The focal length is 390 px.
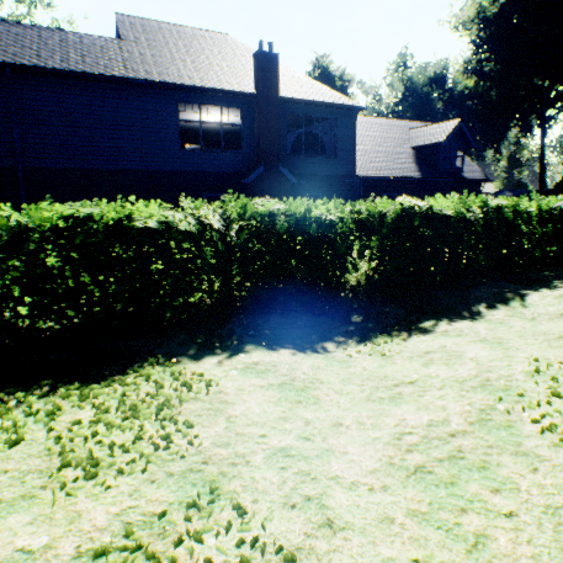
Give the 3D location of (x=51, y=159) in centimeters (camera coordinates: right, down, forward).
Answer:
(-844, -454, 1473)

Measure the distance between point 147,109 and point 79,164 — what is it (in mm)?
3403

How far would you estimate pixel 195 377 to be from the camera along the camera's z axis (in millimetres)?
5601

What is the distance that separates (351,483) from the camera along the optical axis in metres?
3.58

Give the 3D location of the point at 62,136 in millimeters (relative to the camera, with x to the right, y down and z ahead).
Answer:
(-8072, -5426, 14719)

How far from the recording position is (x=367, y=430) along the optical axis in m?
4.45

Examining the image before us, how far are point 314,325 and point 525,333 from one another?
13.5ft

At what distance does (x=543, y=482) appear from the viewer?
3.70 m

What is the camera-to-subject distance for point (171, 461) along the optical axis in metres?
3.89

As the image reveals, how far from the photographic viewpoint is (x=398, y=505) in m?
3.39

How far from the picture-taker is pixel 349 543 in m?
2.91

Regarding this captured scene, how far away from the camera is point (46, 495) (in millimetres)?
3536

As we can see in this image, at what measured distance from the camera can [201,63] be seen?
17677 mm

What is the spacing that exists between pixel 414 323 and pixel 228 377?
440cm

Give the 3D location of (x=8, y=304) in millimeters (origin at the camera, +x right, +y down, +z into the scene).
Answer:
(-4302, 339, 6522)

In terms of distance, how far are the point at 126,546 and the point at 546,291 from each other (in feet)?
34.0

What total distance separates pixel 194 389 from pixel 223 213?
4.32m

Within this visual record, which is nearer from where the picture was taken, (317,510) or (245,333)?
(317,510)

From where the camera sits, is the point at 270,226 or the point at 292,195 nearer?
the point at 270,226

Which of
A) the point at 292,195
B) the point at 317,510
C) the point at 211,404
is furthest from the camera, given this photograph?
the point at 292,195

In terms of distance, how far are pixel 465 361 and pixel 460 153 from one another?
21.9 meters

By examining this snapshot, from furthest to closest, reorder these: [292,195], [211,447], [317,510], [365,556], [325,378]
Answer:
[292,195] → [325,378] → [211,447] → [317,510] → [365,556]

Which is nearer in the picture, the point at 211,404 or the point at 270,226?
the point at 211,404
